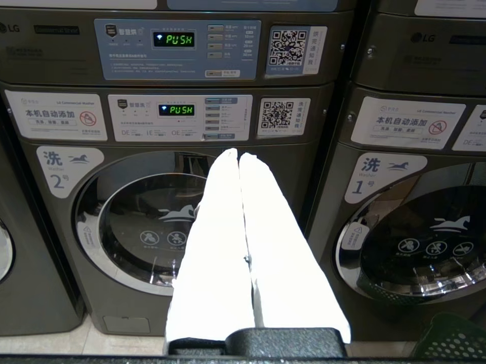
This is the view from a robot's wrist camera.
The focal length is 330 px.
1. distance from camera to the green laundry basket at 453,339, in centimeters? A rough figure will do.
Roughly 104 centimeters from the viewpoint.
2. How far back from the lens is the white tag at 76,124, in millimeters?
Roughly 668 millimeters from the viewpoint.
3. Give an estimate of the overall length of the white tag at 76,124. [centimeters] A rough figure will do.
I'd guess 18 centimeters.
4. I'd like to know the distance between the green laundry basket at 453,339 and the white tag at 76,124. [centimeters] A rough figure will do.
About 126 centimeters.
